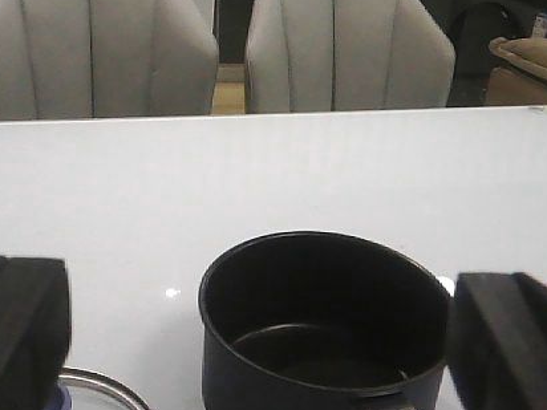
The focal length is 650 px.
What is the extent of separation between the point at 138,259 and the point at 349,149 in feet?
1.244

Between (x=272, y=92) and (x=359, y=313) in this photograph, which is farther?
(x=272, y=92)

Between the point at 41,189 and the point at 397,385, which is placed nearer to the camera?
the point at 397,385

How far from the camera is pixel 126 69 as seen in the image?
131.8cm

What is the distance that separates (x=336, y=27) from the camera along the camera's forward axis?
1420 millimetres

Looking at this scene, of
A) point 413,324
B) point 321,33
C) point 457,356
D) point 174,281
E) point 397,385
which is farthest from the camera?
point 321,33

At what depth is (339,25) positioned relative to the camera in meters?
1.419

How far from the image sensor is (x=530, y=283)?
0.099 meters

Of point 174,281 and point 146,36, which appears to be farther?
point 146,36

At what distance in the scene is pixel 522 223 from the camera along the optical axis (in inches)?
28.95

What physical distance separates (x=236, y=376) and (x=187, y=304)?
0.588 feet

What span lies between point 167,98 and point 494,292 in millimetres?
1265

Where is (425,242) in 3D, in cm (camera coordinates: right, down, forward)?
(15.8, 3.8, 68.5)

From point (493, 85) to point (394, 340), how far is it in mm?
1592

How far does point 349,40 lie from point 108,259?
38.18 inches

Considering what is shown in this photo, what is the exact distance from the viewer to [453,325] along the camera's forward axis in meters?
0.108

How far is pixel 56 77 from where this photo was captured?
1.282 meters

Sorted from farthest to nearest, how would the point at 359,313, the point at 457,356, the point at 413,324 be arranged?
the point at 359,313 > the point at 413,324 > the point at 457,356

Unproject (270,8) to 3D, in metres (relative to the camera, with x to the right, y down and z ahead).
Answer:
(-0.007, -0.406, 1.319)

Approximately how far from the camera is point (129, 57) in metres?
1.311

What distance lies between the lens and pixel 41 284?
0.318 ft

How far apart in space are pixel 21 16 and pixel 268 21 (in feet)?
1.564

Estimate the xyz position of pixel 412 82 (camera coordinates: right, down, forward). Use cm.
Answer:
(30.5, -26.8, 141.7)
